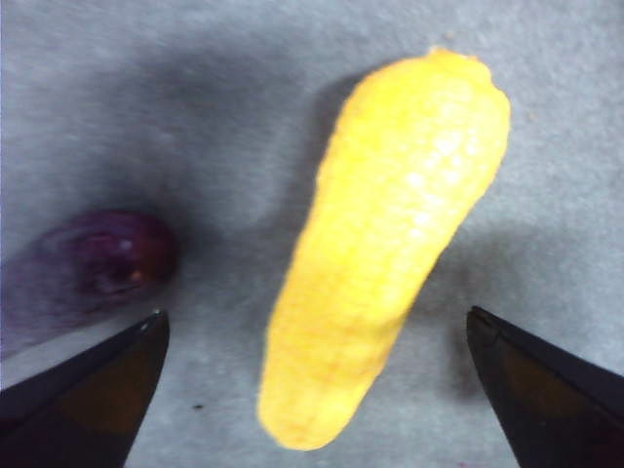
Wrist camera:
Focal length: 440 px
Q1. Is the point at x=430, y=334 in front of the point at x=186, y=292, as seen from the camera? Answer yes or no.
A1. yes

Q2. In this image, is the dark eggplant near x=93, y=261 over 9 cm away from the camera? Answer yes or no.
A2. yes

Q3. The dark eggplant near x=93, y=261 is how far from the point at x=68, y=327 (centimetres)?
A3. 3.8

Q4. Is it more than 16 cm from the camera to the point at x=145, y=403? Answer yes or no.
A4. no

